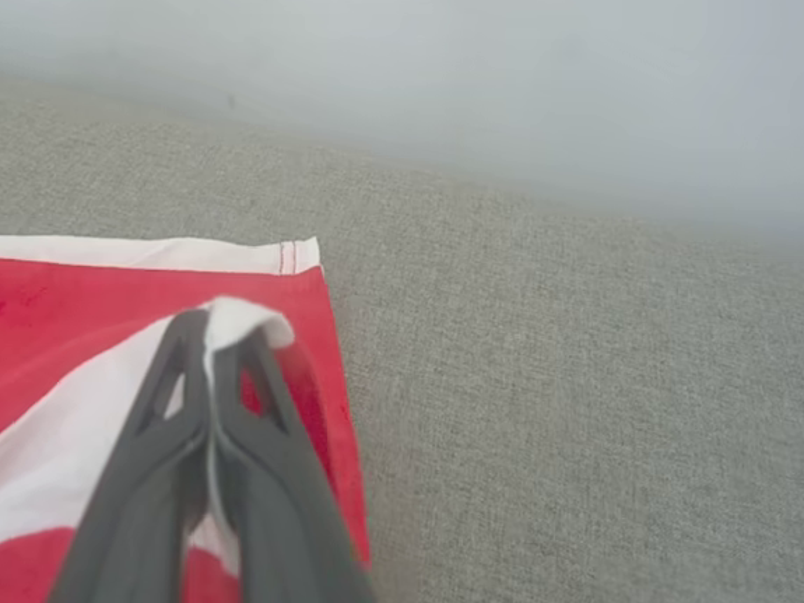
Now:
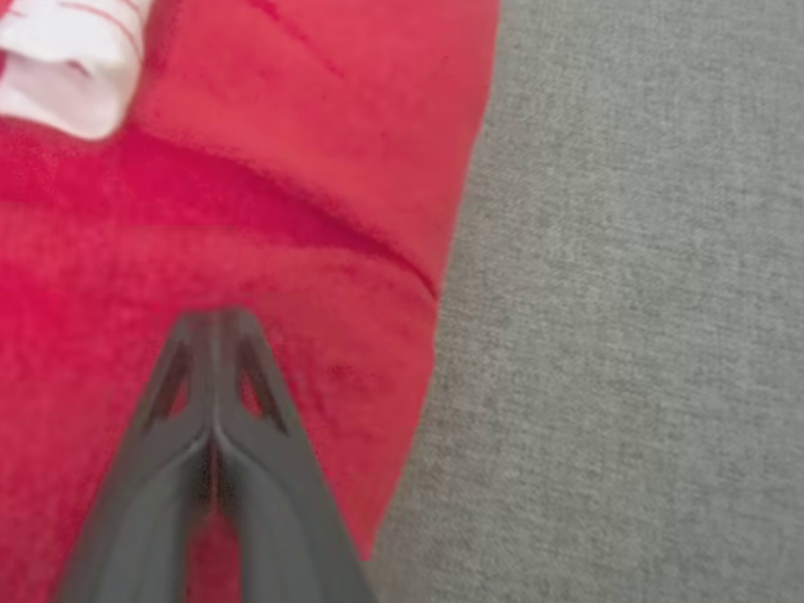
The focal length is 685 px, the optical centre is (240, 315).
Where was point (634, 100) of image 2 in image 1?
[406, 507]
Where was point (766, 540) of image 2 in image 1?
out of view
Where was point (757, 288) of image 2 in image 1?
out of view
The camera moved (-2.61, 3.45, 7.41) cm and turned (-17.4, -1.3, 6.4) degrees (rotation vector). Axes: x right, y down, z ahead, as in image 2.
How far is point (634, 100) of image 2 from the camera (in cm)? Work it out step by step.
Same point in image 1: (406, 507)
Lens distortion: small
With the camera's turn undone = (406, 507) rotated by (17.4, 1.3, -6.4) degrees = (425, 275)
Shift in x = 425 - 634 = -209 px
Pixels from centre = 425 - 240 = 185 px
Depth = (focal length * move right - pixels from centre * move ahead) / shift = (685 * (-2.61) - 185 * 7.41) / (-209) = (-1787.85 - 1370.85) / (-209) = -3158.7 / (-209) = 15.1 cm
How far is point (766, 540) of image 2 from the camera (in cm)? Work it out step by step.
Same point in image 1: out of view, so can't triangulate
Depth by eye ≈ 12.0 cm
